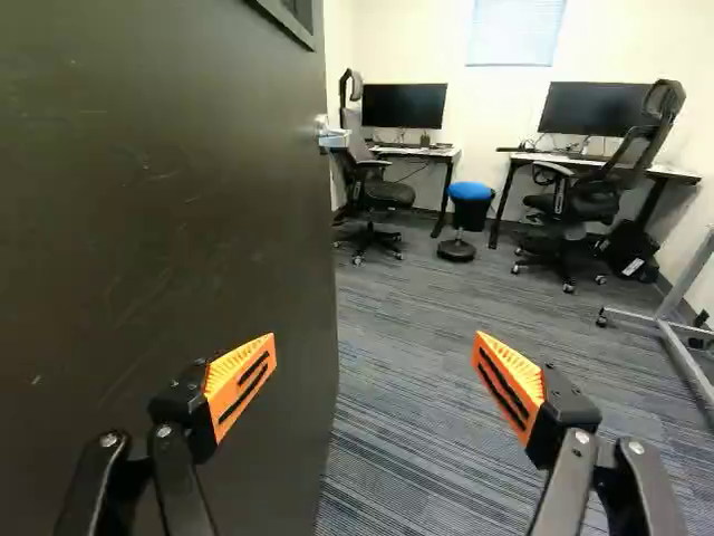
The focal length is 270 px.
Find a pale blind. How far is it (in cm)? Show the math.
Pixel: (515, 32)
Opposite edges: (469, 33), (558, 33)
Span in the image = 558 - 469 = 89 px
Physical span ≈ 69.8 cm
Distance from the camera = focal length · physical span / span in the image = 270 · 69.8 / 89 = 211.8 cm
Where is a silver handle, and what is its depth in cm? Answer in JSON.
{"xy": [333, 136], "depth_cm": 60.2}
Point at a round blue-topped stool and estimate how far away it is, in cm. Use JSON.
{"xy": [471, 193], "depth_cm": 192.2}
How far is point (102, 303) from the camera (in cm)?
17.3
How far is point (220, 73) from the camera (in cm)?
27.2
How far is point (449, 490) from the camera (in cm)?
87.2
